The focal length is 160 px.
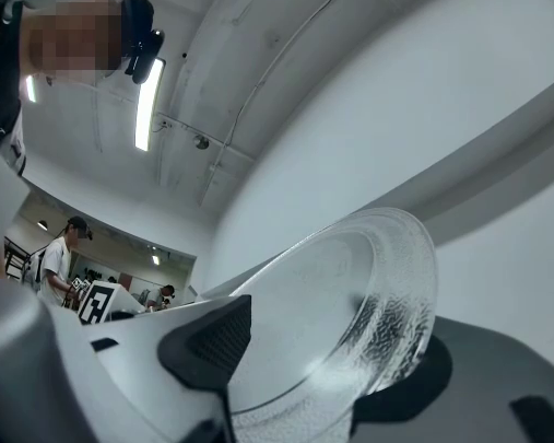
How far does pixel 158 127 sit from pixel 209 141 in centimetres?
83.1

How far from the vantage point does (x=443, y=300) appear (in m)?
0.285

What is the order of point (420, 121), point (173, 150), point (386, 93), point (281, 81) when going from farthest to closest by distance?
point (173, 150) > point (281, 81) > point (386, 93) > point (420, 121)

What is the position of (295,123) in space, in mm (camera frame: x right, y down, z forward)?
(152, -911, 1386)

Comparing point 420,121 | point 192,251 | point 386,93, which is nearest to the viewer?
point 420,121

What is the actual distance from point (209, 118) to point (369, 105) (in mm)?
1963

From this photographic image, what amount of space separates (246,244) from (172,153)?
211.7 centimetres

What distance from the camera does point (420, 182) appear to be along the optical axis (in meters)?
0.352

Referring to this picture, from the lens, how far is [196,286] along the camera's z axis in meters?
2.517

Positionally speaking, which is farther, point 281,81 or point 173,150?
point 173,150

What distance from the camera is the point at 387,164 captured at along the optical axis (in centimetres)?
42.8

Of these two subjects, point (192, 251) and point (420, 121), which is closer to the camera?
point (420, 121)

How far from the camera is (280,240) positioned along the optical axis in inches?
33.31

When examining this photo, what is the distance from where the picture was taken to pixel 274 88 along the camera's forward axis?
1.437 m

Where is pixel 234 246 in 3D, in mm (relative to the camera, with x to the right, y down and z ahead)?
(-404, 235, 1546)

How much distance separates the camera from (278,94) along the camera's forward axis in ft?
4.904

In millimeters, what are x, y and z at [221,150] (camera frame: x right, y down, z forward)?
(-748, -927, 2061)

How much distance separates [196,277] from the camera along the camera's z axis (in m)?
2.591

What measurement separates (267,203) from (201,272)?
2.169 m

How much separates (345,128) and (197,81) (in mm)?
1854

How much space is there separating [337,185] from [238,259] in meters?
1.002

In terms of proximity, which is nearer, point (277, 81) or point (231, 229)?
point (277, 81)

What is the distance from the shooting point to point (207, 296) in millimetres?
2276
